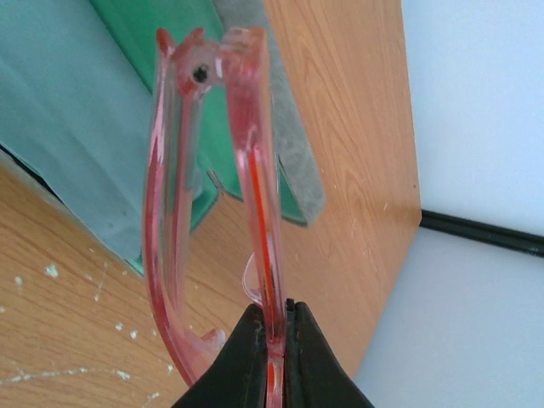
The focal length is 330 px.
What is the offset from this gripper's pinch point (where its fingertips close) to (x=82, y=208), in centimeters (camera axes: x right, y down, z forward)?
(-8.1, -3.0, 4.3)

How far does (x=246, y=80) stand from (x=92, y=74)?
97mm

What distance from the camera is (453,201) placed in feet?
2.118

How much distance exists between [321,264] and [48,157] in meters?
0.285

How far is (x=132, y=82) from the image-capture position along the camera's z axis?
14.6cm

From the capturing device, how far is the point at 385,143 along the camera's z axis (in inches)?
17.00

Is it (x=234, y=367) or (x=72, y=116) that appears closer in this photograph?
(x=234, y=367)

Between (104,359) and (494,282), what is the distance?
0.659m

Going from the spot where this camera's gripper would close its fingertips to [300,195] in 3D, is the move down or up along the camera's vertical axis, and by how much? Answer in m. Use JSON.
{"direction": "up", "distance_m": 0.036}

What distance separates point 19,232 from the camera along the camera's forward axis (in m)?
0.134

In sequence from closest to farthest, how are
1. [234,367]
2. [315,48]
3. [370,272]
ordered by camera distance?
[234,367] < [315,48] < [370,272]

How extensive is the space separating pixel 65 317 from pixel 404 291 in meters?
0.620

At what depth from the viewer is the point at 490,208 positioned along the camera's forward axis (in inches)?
24.03

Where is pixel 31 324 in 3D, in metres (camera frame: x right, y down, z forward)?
(-0.107, 0.054, 0.146)

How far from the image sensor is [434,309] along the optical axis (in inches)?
24.02

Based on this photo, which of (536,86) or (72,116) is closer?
(72,116)

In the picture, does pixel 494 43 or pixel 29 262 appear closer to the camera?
pixel 29 262

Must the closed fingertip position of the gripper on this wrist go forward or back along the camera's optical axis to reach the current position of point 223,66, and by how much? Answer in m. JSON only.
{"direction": "back", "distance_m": 0.028}

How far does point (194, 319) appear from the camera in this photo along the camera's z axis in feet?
0.739

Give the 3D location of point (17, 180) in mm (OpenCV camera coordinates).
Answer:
(-101, -9, 131)

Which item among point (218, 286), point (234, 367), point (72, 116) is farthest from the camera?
point (218, 286)

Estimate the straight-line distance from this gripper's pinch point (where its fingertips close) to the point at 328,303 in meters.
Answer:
0.322

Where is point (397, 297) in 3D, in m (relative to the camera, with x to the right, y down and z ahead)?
(0.245, 0.186, 0.646)

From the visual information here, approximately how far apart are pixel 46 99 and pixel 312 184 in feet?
0.366

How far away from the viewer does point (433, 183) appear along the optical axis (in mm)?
634

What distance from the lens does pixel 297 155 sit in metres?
0.132

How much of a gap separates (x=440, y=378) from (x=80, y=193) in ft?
2.023
